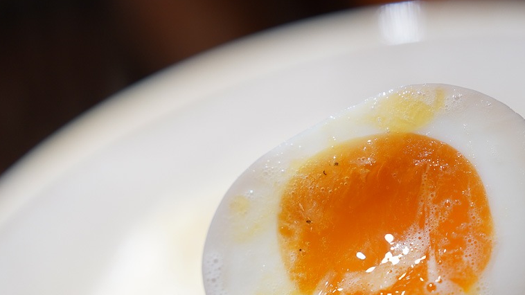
the runny yolk near column 384, row 226 range from camera (cm) = 13.2
